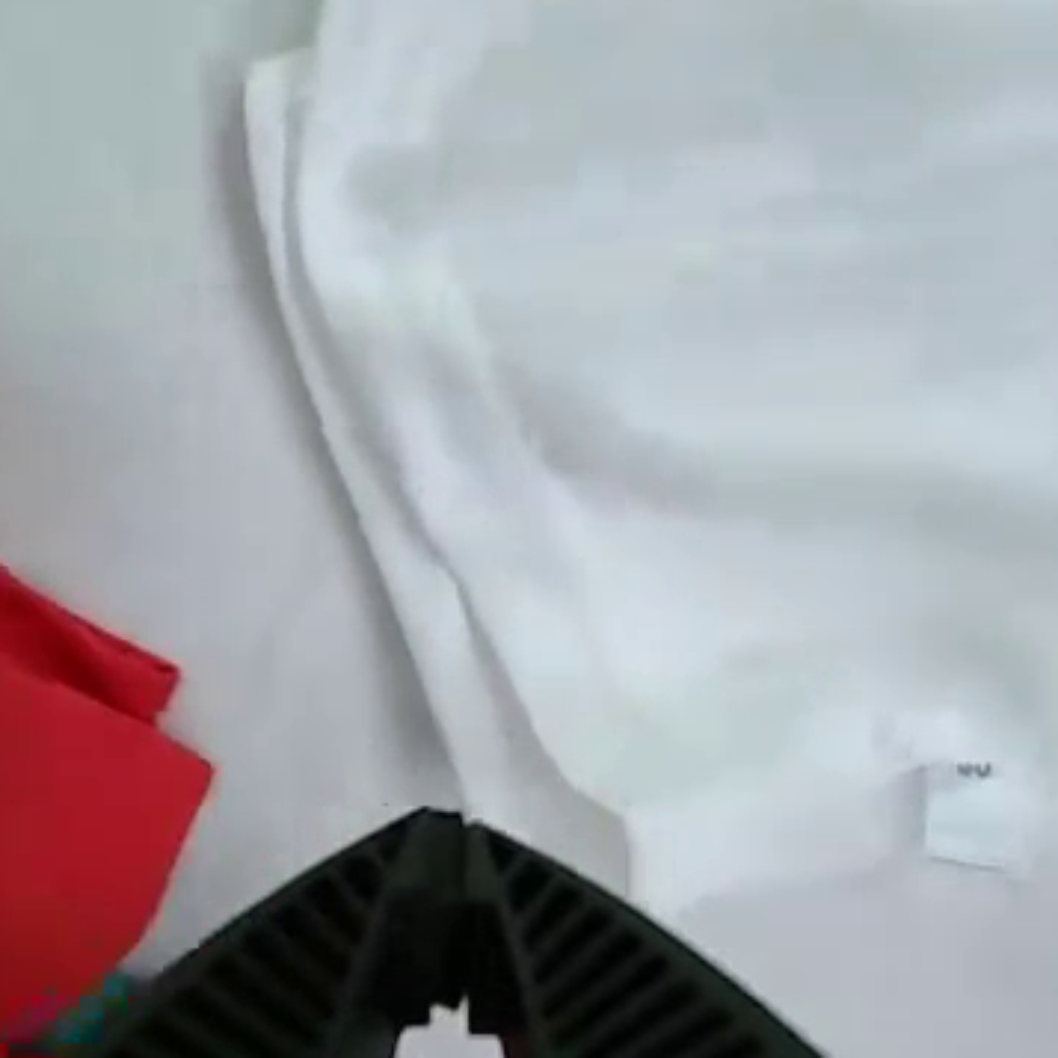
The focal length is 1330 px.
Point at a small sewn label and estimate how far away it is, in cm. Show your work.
Position in the image: (982, 810)
Edge pixels: (926, 814), (1032, 814)
Apparent span = 1032 - 926 = 106 px
Actual span ~ 1.6 cm
Distance from the camera = focal length * actual span / apparent span = 1330 * 1.6 / 106 = 20.1 cm
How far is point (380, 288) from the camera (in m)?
0.181
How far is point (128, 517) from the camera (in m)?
0.191
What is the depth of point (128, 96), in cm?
17.6
